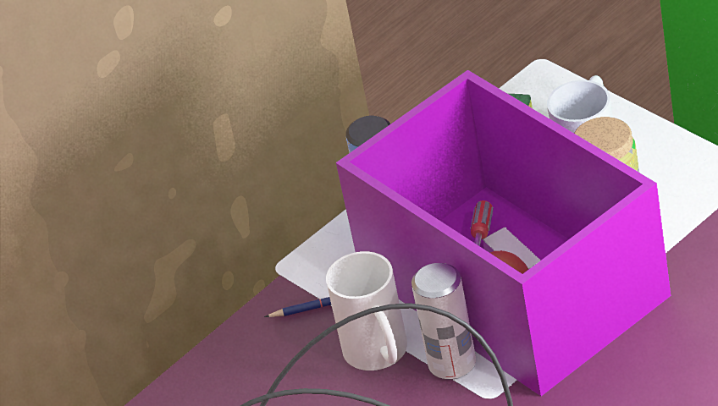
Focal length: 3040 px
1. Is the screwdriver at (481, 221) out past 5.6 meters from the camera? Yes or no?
no
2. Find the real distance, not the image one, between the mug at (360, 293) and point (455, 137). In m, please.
0.2 meters
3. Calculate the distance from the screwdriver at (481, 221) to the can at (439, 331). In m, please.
0.2 meters
